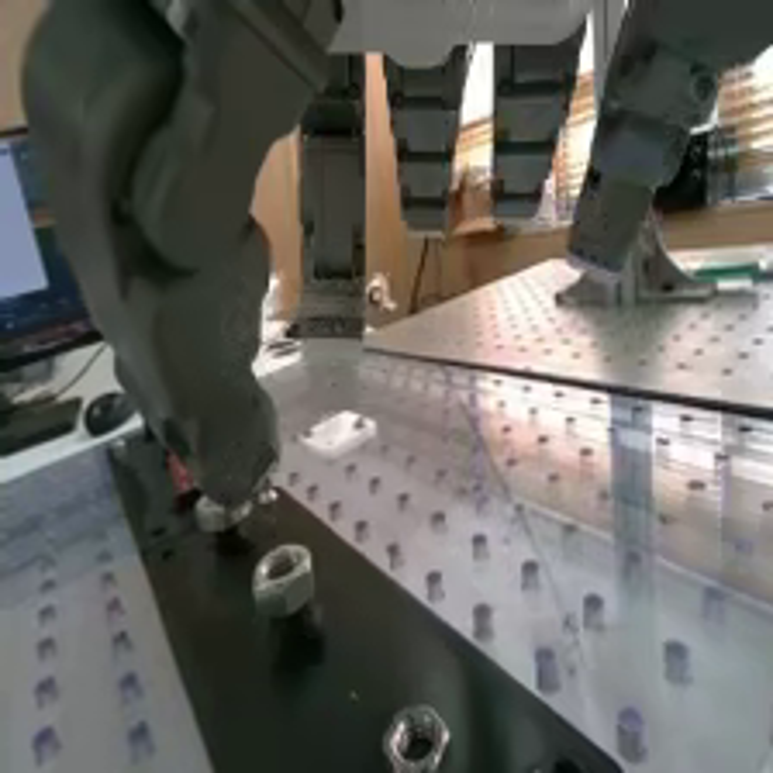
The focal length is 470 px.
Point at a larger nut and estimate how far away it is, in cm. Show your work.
Position in the image: (284, 584)
Edge pixels: (253, 581), (312, 581)
Span in pixels = 312 - 253 = 59 px
Real span ≈ 1.9 cm
Depth = focal length · real span / span in pixels = 470 · 1.9 / 59 = 15.1 cm
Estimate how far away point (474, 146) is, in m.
3.50
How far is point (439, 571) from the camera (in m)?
0.18
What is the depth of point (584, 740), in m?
0.11
